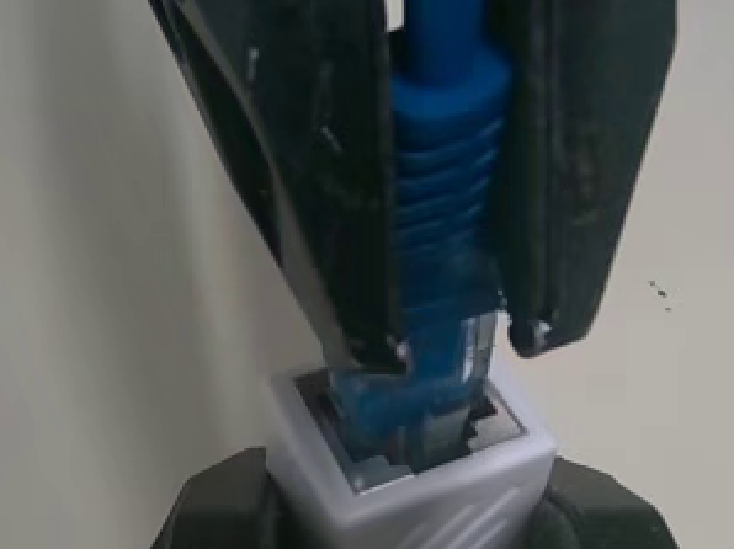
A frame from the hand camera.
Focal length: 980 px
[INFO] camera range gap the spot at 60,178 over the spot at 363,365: 0.072 metres.
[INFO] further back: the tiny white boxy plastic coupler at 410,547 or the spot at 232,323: The spot at 232,323.
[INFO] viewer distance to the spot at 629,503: 0.080 metres.
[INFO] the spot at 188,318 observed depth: 0.123 metres.
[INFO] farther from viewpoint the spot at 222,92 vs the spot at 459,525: The spot at 459,525.
